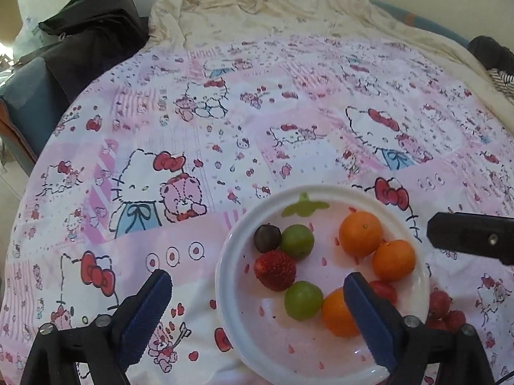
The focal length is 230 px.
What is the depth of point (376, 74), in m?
0.407
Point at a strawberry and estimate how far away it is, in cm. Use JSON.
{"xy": [274, 268], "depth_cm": 17.1}
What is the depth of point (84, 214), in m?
0.197
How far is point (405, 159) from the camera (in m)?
0.258
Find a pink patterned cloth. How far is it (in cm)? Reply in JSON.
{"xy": [172, 139], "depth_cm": 28.2}
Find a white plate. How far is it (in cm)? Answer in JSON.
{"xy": [301, 358], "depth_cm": 15.8}
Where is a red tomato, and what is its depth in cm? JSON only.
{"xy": [384, 290], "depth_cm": 17.0}
